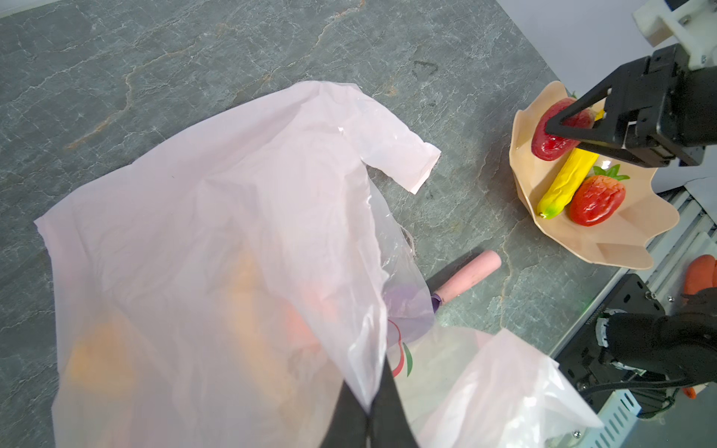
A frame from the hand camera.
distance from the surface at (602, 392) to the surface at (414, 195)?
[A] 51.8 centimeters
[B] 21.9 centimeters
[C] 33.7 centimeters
C
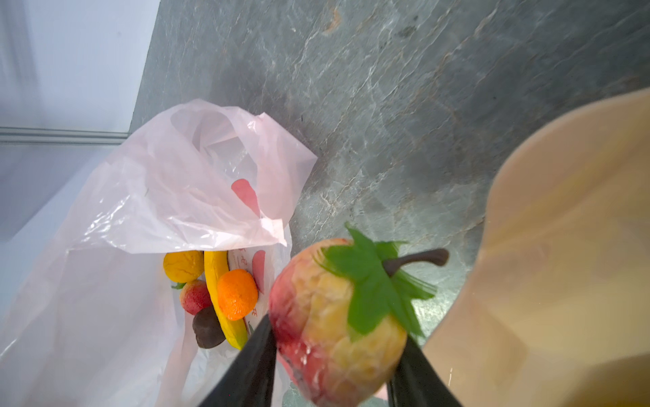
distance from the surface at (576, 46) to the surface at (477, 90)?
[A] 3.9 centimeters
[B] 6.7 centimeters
A
